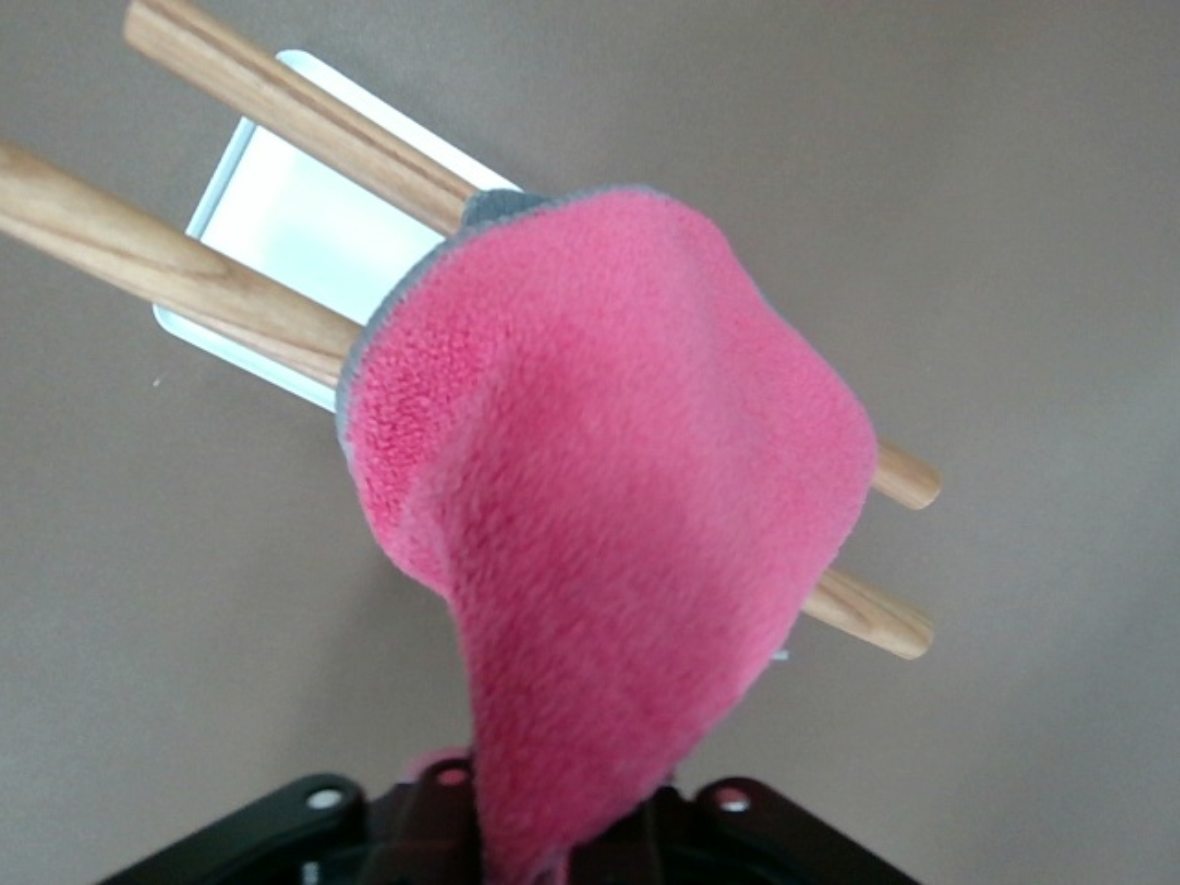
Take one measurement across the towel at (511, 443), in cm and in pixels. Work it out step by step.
Real size: about 8.2 cm
Opposite edges: (390, 296), (730, 709)
Size in the image = sqrt((730 - 390)^2 + (709 - 296)^2) = 535 px
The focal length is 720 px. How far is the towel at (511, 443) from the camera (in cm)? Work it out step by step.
Distance from the camera = focal length * real size / size in the image = 720 * 8.2 / 535 = 11.0 cm
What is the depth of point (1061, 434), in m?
0.355
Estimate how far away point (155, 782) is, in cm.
28.2
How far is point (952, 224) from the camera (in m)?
0.313
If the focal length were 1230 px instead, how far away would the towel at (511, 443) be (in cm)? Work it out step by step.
Distance from the camera = focal length * real size / size in the image = 1230 * 8.2 / 535 = 18.9 cm
